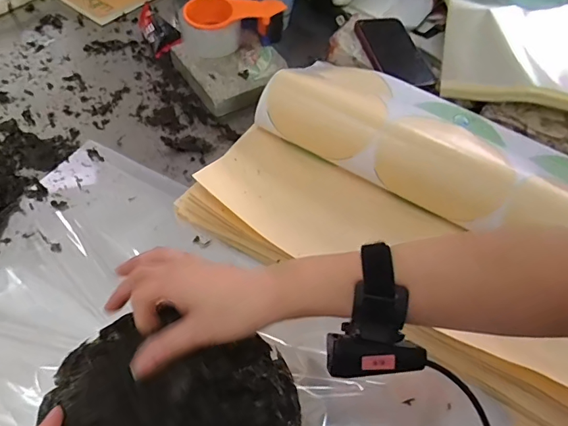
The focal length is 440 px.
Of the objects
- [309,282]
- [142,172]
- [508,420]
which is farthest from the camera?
[142,172]

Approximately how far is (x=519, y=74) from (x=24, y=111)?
70.9cm

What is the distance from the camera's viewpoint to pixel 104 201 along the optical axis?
1.767 ft

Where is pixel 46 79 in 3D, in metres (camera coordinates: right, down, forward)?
(-0.371, -0.208, 0.654)

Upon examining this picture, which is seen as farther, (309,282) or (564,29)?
(564,29)

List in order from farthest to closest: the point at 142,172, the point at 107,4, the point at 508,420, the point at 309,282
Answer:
the point at 107,4, the point at 142,172, the point at 508,420, the point at 309,282

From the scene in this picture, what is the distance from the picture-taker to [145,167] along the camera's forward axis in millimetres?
580

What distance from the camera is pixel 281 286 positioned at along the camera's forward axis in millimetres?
319

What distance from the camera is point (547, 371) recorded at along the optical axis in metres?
0.444

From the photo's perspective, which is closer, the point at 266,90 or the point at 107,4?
the point at 266,90

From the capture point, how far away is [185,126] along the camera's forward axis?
2.075ft

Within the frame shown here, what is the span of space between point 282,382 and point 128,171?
0.346m

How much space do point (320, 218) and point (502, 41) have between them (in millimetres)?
401

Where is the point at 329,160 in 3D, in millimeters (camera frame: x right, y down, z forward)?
(57, -70, 588)

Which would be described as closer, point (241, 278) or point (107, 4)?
point (241, 278)

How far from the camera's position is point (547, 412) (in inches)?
17.74

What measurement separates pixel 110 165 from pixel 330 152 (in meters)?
0.293

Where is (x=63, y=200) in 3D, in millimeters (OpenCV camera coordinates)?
(-275, -16, 528)

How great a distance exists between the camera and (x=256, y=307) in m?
0.323

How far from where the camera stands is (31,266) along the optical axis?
0.469 m

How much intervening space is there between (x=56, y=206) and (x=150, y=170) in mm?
125

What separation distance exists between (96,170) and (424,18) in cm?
61.1

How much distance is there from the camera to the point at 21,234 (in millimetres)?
497
